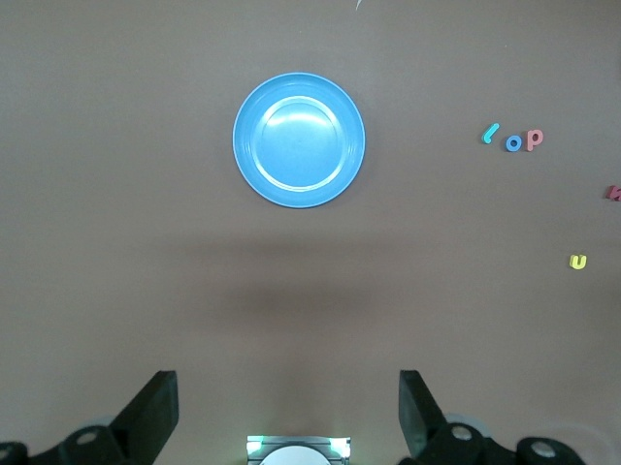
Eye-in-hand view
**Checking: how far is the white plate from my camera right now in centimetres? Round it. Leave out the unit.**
can't see any white plate

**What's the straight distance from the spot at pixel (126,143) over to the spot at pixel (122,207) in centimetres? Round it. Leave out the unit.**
10

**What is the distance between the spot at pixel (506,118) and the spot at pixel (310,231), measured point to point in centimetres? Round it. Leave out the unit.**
36

